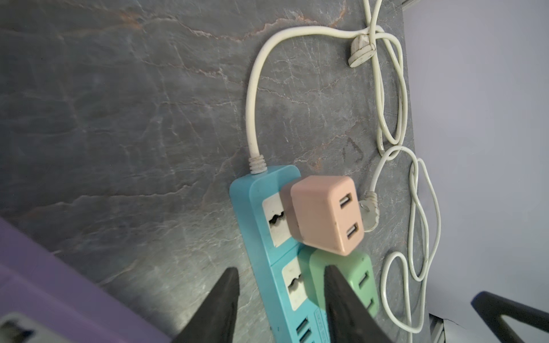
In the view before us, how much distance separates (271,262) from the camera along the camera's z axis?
0.13 metres

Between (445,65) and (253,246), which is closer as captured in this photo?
(253,246)

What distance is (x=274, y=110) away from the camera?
0.590 ft

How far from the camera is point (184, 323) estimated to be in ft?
0.41

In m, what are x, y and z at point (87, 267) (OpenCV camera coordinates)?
(-0.099, 0.048, 0.100)

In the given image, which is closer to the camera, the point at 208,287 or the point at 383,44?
the point at 208,287

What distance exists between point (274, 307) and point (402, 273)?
295 mm

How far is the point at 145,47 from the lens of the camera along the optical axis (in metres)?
0.12

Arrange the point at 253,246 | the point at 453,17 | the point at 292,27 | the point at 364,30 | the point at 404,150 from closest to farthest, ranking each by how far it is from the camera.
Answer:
the point at 253,246 → the point at 292,27 → the point at 364,30 → the point at 404,150 → the point at 453,17

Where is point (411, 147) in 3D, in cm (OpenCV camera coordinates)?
(26.6, -3.9, 38.7)

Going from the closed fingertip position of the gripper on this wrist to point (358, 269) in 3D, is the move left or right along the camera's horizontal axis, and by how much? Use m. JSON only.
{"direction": "right", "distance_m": 0.050}

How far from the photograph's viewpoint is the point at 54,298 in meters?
0.07

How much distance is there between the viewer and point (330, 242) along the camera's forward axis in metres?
0.11

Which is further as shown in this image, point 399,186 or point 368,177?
point 399,186

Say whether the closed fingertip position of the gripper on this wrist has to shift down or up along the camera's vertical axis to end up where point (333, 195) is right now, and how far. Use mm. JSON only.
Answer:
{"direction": "up", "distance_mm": 37}

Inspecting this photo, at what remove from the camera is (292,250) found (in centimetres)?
14.5

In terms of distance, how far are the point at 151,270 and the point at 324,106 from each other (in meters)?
0.21

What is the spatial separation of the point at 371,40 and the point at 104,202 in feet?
1.03

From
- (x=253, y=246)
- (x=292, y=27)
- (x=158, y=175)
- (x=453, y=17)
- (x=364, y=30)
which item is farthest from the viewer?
(x=453, y=17)

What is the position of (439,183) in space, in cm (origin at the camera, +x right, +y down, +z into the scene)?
(36.2, 3.3, 43.5)

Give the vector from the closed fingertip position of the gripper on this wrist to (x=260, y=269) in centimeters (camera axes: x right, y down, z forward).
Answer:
(-1.3, 2.1, 5.2)

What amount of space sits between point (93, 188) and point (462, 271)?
0.63 m

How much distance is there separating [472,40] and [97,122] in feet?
1.91

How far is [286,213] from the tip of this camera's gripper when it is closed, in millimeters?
51

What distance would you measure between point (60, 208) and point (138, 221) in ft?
0.11

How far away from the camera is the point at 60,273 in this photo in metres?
0.09

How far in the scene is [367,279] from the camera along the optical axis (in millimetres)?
122
